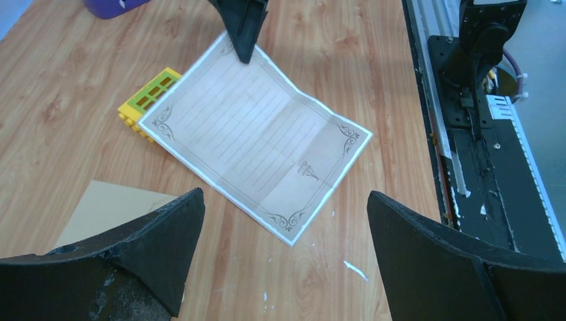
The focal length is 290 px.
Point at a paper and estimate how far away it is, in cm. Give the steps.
Pixel: (254, 135)
Edges: (182, 76), (333, 191)
Apparent span = sqrt((333 - 182)^2 + (191 - 76)^2) = 190 px
Physical span ≈ 24.6 cm
Depth = focal length * physical span / apparent span = 290 * 24.6 / 190 = 37.5 cm
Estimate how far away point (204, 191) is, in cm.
37.0
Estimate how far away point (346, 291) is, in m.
0.32
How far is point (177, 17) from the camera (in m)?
0.53
